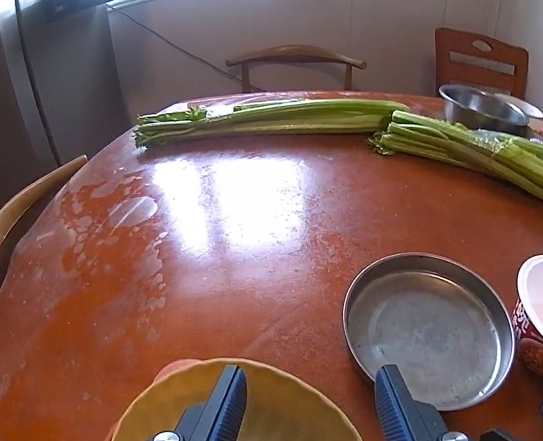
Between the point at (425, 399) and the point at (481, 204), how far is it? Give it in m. 0.272 metres
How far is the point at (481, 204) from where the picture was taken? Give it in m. 0.367 metres
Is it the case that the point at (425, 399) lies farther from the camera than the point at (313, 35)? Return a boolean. false
